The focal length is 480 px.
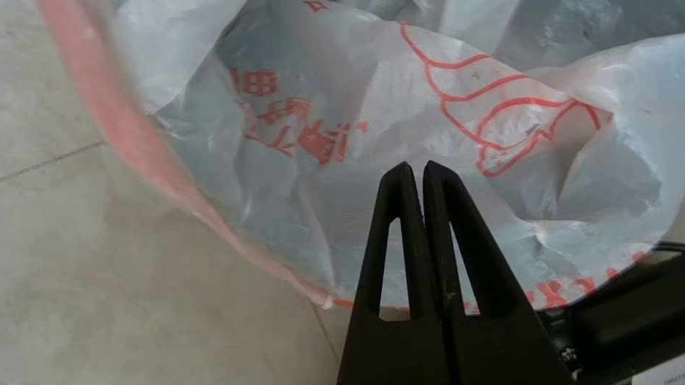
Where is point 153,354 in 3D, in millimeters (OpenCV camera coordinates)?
(-186, 160, 478)

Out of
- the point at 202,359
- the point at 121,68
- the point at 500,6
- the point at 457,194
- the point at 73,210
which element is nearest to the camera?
the point at 457,194

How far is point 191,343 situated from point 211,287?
64 mm

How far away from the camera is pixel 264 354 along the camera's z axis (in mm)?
506

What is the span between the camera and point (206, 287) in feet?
1.540

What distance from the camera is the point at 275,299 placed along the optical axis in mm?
490

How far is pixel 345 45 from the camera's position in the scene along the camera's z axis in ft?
0.624

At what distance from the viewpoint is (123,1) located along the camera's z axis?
0.404 feet

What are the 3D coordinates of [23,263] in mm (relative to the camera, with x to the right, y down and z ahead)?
(-273, 62, 425)

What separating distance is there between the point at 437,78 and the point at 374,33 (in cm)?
3.1

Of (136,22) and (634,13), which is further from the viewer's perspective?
(634,13)

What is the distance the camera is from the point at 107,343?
18.23 inches

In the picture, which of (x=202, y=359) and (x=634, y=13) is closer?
(x=634, y=13)

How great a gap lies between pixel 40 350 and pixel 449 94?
0.456 metres

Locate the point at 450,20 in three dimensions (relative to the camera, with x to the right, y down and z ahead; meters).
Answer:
(0.048, -0.076, 0.205)

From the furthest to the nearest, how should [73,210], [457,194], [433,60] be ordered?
1. [73,210]
2. [433,60]
3. [457,194]

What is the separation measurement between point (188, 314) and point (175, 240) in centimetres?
8.0

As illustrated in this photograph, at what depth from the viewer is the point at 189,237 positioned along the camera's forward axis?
45.1 cm

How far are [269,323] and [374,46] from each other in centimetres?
37.6

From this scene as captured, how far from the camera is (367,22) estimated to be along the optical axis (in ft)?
0.619

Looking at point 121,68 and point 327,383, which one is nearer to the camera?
point 121,68

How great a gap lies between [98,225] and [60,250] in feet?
0.129

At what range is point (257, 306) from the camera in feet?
1.599
